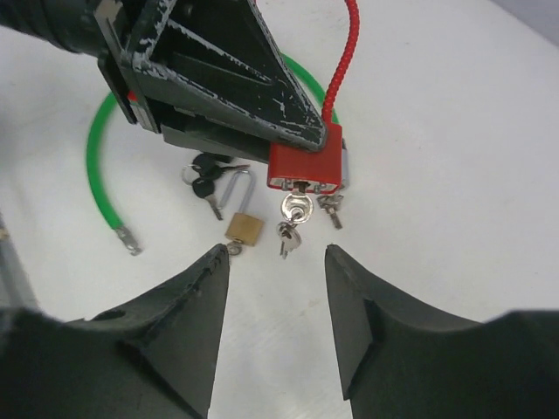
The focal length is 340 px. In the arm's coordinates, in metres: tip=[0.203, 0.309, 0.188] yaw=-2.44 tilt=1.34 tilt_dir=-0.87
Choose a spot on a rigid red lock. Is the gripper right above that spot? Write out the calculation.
Rigid red lock: pixel (292, 165)
Spot straight below the gripper: (276, 316)
Error right in the picture ≈ 0.006 m
Error up in the picture ≈ 0.035 m
Picture right, in the arm's axes = (cos(yaw), sin(yaw)) = (cos(-2.44), sin(-2.44)) = (-0.764, -0.645)
Picture up, in the arm's axes = (-sin(yaw), cos(yaw)) = (0.645, -0.764)
Move = error right × picture right + error up × picture up = 0.006 × (-0.764, -0.645) + 0.035 × (0.645, -0.764) = (0.018, -0.031) m
Goal = tip + move = (0.203, 0.309) + (0.018, -0.031) = (0.221, 0.278) m
Distance to move = √(0.018² + (-0.031)²) = 0.036 m
Lined up (within 0.02 m)? 0.036 ≥ 0.02, so no
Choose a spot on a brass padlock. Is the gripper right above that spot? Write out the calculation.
Brass padlock: pixel (245, 227)
Spot straight below the gripper: (276, 316)
Error right in the picture ≈ -0.030 m
Error up in the picture ≈ 0.080 m
Picture right, in the arm's axes = (cos(yaw), sin(yaw)) = (cos(-2.44), sin(-2.44)) = (-0.764, -0.645)
Picture up, in the arm's axes = (-sin(yaw), cos(yaw)) = (0.645, -0.764)
Move = error right × picture right + error up × picture up = -0.030 × (-0.764, -0.645) + 0.080 × (0.645, -0.764) = (0.075, -0.042) m
Goal = tip + move = (0.203, 0.309) + (0.075, -0.042) = (0.278, 0.267) m
Distance to move = √(0.075² + (-0.042)²) = 0.086 m
Lined up (within 0.02 m)? 0.086 ≥ 0.02, so no
